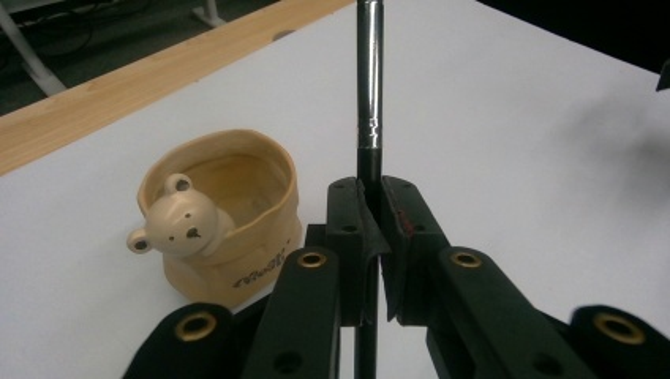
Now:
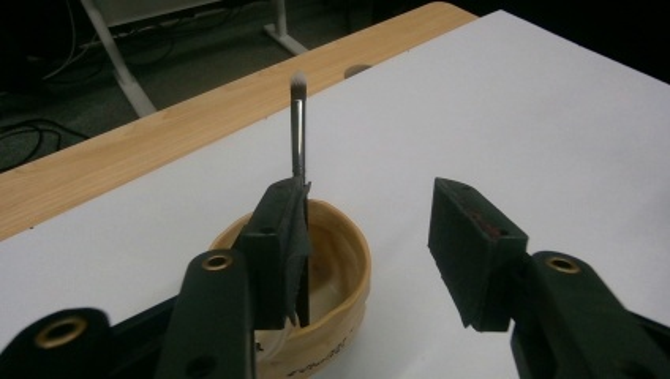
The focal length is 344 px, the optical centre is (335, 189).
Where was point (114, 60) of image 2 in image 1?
[22, 51]
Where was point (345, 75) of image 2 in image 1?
[272, 39]
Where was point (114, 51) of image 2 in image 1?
[21, 41]
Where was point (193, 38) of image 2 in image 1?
[114, 25]
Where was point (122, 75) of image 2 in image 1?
[34, 67]
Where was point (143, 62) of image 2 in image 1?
[57, 53]
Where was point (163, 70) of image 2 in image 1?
[84, 61]
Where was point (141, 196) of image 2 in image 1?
[73, 161]
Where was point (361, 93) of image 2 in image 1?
[288, 54]
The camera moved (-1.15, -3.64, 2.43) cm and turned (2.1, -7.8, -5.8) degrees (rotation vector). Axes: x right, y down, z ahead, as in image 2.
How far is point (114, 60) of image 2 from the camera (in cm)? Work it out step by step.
Same point in image 1: (22, 51)
Lens distortion: small
With the camera's turn undone = (22, 51) rotated by (-2.1, 7.8, 5.8) degrees = (115, 53)
Disparity in y = 53 − 60 = -7 px, too small to triangulate
Depth ≈ 132.8 cm
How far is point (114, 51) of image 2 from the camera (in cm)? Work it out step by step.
Same point in image 1: (21, 41)
Lens distortion: small
With the camera's turn undone = (21, 41) rotated by (-2.1, 7.8, 5.8) degrees = (115, 44)
Disparity in y = 44 − 51 = -7 px, too small to triangulate
Depth ≈ 130.3 cm
